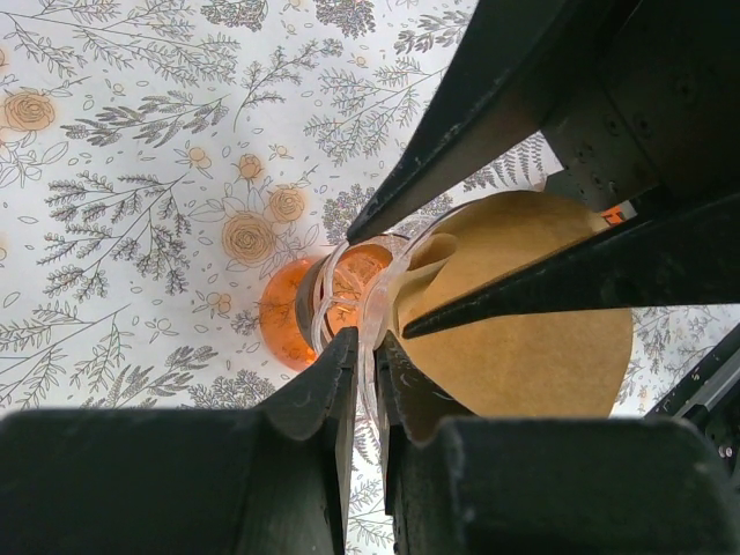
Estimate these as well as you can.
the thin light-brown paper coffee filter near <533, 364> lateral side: right
